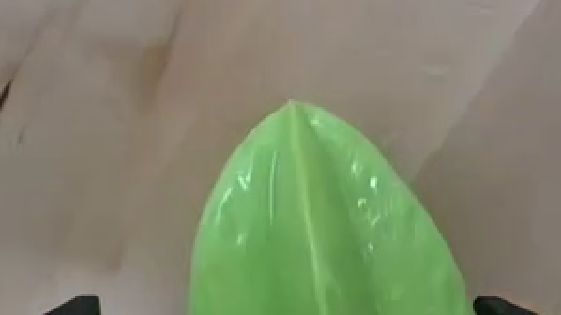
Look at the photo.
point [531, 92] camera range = 12.3 centimetres
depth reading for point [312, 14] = 11.3 centimetres
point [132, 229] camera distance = 11.5 centimetres
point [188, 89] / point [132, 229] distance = 2.9 centimetres
